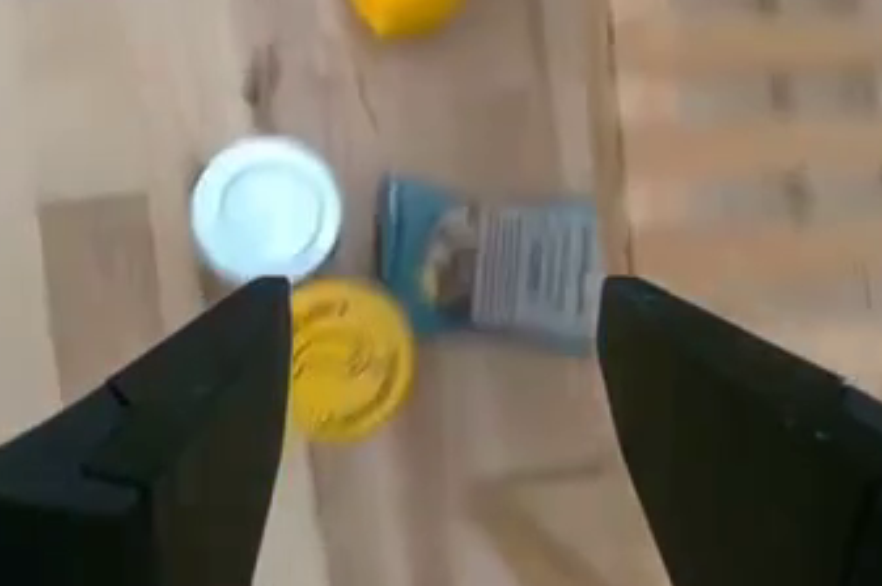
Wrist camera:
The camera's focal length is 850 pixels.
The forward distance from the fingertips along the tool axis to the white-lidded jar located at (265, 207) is 14 centimetres.
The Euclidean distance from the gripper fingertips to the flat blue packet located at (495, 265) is 24 centimetres.
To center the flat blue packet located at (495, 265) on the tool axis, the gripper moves 4 centimetres to the right and 10 centimetres down.
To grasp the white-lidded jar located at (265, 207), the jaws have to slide left.
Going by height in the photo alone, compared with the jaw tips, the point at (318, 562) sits lower.
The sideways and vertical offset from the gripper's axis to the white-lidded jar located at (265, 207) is 4 centimetres to the left and 4 centimetres down.
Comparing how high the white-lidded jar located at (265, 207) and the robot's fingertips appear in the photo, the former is higher.
